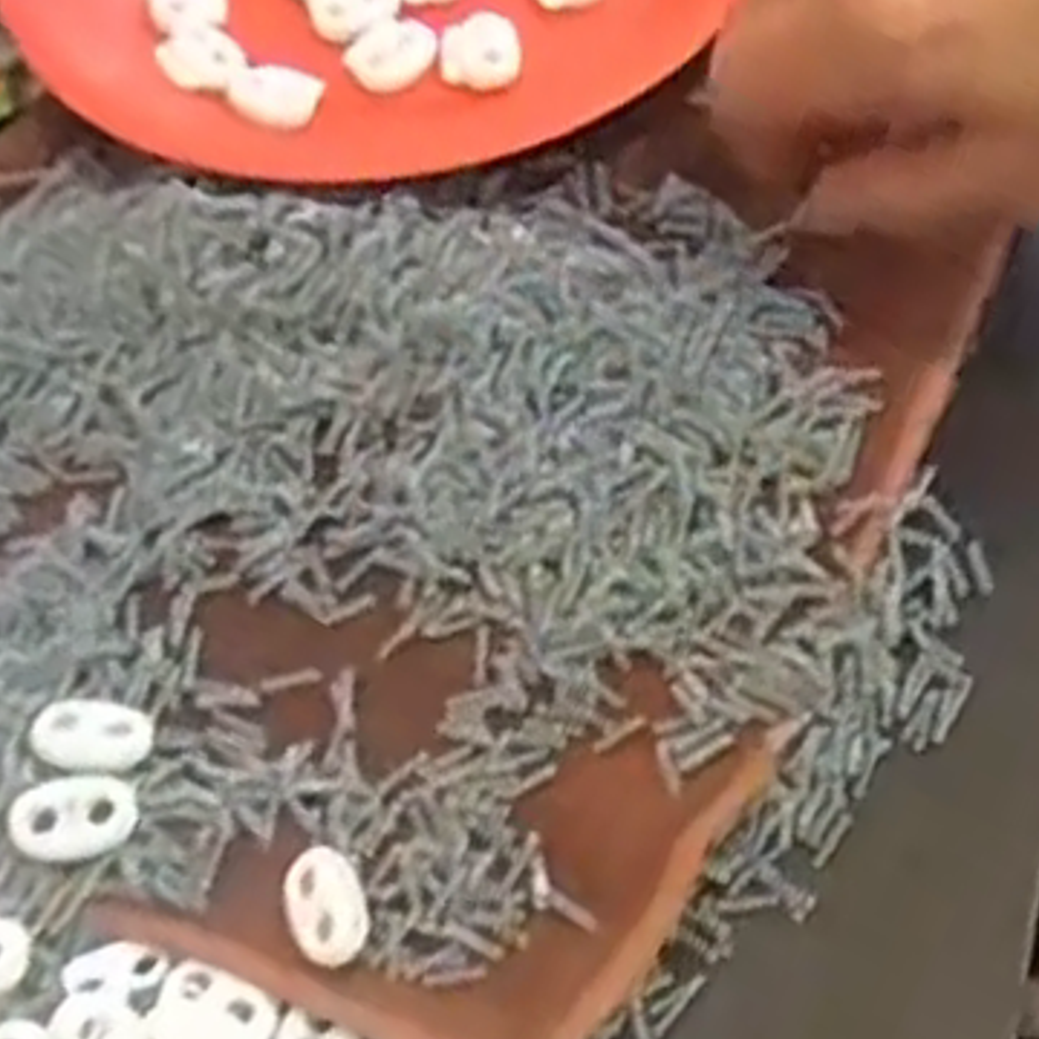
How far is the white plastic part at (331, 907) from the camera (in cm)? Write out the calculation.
Endpoints: (326, 846), (326, 969)
Physical size ~ 2.3 cm
Size in the image = 969 - 846 = 123 px
Focal length ~ 1670 px
Distance from the camera = focal length * physical size / size in the image = 1670 * 2.3 / 123 = 31.2 cm
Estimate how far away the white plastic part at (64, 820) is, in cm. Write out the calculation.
Endpoints: (6, 820), (137, 820)
Physical size ~ 2.5 cm
Size in the image = 137 - 6 = 131 px
Distance from the camera = focal length * physical size / size in the image = 1670 * 2.5 / 131 = 31.9 cm
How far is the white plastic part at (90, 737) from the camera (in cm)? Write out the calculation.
Endpoints: (28, 733), (154, 739)
Physical size ~ 2.5 cm
Size in the image = sqrt((154 - 28)**2 + (739 - 733)**2) = 126 px
Distance from the camera = focal length * physical size / size in the image = 1670 * 2.5 / 126 = 33.1 cm
